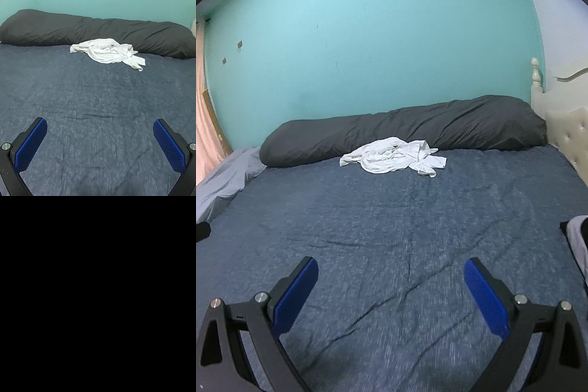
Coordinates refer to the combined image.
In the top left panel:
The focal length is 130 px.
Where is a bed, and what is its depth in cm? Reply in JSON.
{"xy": [89, 105], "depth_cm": 54.3}
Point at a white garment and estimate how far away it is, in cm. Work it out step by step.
Position in the image: (110, 52)
Endpoints: (74, 44), (143, 58)
Size in pixels = sqrt((143 - 74)^2 + (58 - 44)^2) = 70 px
True size ≈ 50.4 cm
Distance from the camera = focal length * true size / size in pixels = 130 * 50.4 / 70 = 93.6 cm
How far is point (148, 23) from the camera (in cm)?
99.0
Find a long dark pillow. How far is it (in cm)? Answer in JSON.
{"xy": [95, 31], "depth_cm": 91.5}
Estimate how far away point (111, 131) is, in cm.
45.5
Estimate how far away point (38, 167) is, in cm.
30.8
